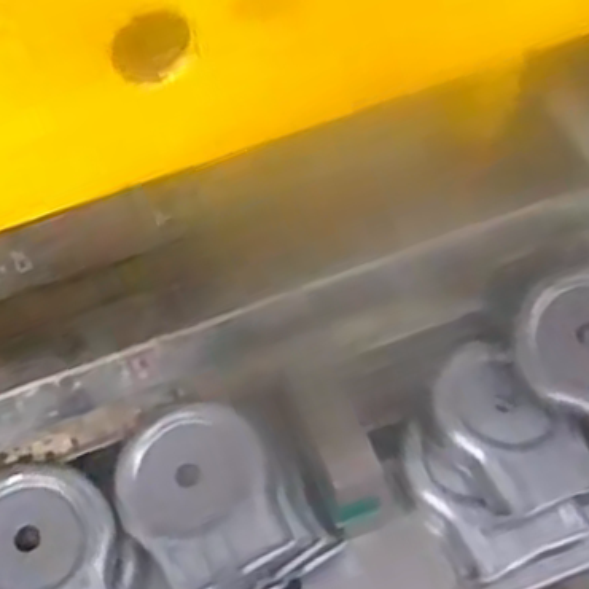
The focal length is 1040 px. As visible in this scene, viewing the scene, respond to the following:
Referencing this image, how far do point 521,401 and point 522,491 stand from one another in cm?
5.9

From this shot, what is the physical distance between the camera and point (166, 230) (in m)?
0.576

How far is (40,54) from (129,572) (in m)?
0.420

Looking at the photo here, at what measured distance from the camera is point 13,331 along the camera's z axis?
576mm

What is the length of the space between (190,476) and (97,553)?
72 millimetres

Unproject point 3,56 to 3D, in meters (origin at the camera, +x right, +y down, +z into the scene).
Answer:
(-0.073, -0.059, 0.265)

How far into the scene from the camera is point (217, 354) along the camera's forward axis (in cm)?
67.8

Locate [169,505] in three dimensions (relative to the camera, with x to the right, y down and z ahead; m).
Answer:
(-0.075, 0.127, 0.619)

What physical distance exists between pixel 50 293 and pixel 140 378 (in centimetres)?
7.6

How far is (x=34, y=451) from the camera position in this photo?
0.657 metres

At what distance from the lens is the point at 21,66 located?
10.61 inches

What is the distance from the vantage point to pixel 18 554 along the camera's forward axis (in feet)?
1.986

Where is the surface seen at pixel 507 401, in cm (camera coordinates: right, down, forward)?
(13.3, 6.8, 65.4)

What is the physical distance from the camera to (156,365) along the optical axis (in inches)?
24.03

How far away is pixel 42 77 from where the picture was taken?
0.275 metres

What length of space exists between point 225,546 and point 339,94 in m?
0.340

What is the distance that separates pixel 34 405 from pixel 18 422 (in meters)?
0.016

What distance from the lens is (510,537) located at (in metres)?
0.622
